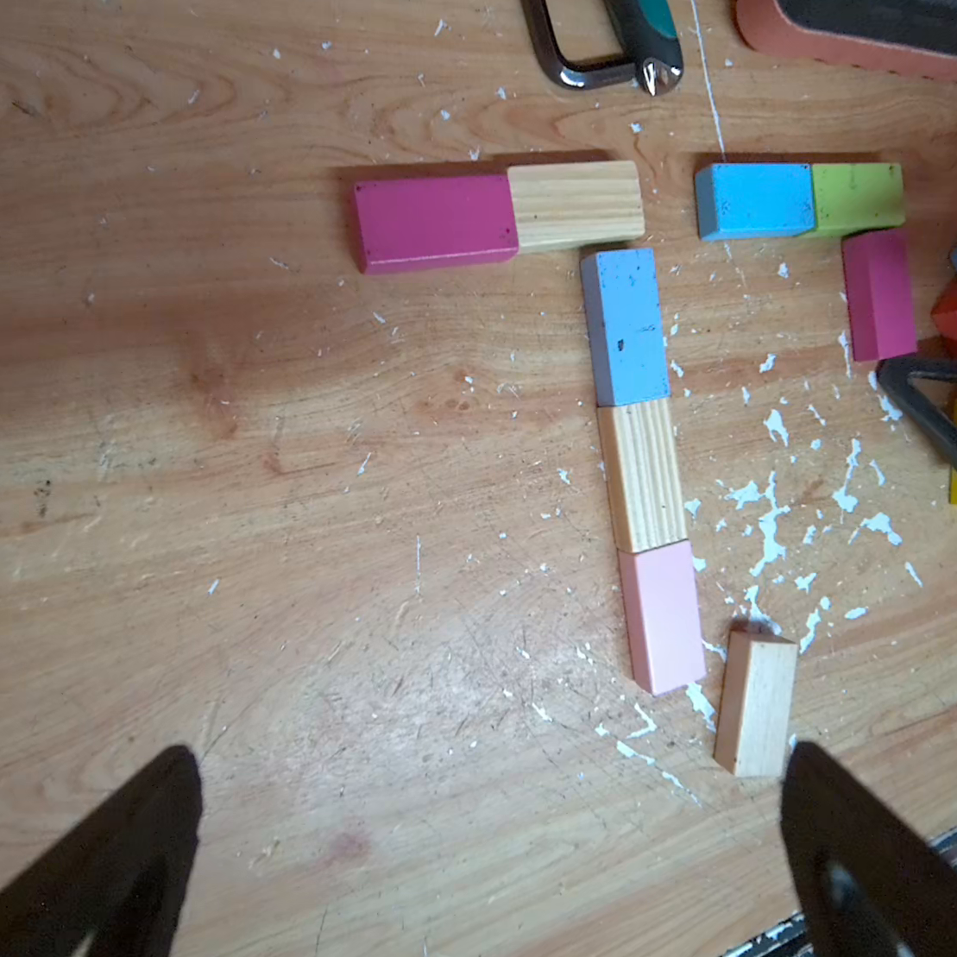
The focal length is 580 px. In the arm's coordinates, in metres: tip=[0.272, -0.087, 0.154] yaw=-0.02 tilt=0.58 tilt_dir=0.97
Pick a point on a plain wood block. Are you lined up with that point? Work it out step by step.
Plain wood block: pixel (639, 443)
Where the gripper would land: (368, 589)
Error right in the picture: about 0.112 m
Error up in the picture: about 0.053 m
Picture right, in the arm's axes = (cos(yaw), sin(yaw)) = (cos(-0.02), sin(-0.02)) = (1.000, -0.020)
Picture up, in the arm's axes = (-sin(yaw), cos(yaw)) = (0.020, 1.000)
Move = error right * picture right + error up * picture up = 0.112 * (1.000, -0.020) + 0.053 * (0.020, 1.000) = (0.113, 0.051) m
Goal = tip + move = (0.272, -0.087) + (0.113, 0.051) = (0.385, -0.036) m
Length of the move = sqrt(0.113^2 + 0.051^2) = 0.124 m
Lined up (within 0.02 m)? 0.124 >= 0.02, so no
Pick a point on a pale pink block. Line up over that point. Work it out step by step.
Pale pink block: pixel (657, 576)
Where the gripper would land: (368, 589)
Error right in the picture: about 0.121 m
Error up in the picture: about -0.001 m
Picture right, in the arm's axes = (cos(yaw), sin(yaw)) = (cos(-0.02), sin(-0.02)) = (1.000, -0.020)
Picture up, in the arm's axes = (-sin(yaw), cos(yaw)) = (0.020, 1.000)
Move = error right * picture right + error up * picture up = 0.121 * (1.000, -0.020) + (-0.001) * (0.020, 1.000) = (0.121, -0.003) m
Goal = tip + move = (0.272, -0.087) + (0.121, -0.003) = (0.393, -0.090) m
Length of the move = sqrt(0.121^2 + (-0.003)^2) = 0.121 m
Lined up before the move (within 0.02 m)? 0.121 >= 0.02, so no
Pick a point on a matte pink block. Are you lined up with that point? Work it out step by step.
Matte pink block: pixel (432, 223)
Where the gripper would land: (368, 589)
Error right in the picture: about 0.021 m
Error up in the picture: about 0.129 m
Picture right, in the arm's axes = (cos(yaw), sin(yaw)) = (cos(-0.02), sin(-0.02)) = (1.000, -0.020)
Picture up, in the arm's axes = (-sin(yaw), cos(yaw)) = (0.020, 1.000)
Move = error right * picture right + error up * picture up = 0.021 * (1.000, -0.020) + 0.129 * (0.020, 1.000) = (0.024, 0.129) m
Goal = tip + move = (0.272, -0.087) + (0.024, 0.129) = (0.296, 0.042) m
Length of the move = sqrt(0.024^2 + 0.129^2) = 0.131 m
Lined up (within 0.02 m)? 0.131 >= 0.02, so no
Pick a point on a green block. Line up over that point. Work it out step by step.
Green block: pixel (858, 191)
Where the gripper would land: (368, 589)
Error right in the picture: about 0.236 m
Error up in the picture: about 0.170 m
Picture right, in the arm's axes = (cos(yaw), sin(yaw)) = (cos(-0.02), sin(-0.02)) = (1.000, -0.020)
Picture up, in the arm's axes = (-sin(yaw), cos(yaw)) = (0.020, 1.000)
Move = error right * picture right + error up * picture up = 0.236 * (1.000, -0.020) + 0.170 * (0.020, 1.000) = (0.239, 0.165) m
Goal = tip + move = (0.272, -0.087) + (0.239, 0.165) = (0.511, 0.078) m
Length of the move = sqrt(0.239^2 + 0.165^2) = 0.290 m
Lined up before the move (within 0.02 m)? 0.290 >= 0.02, so no
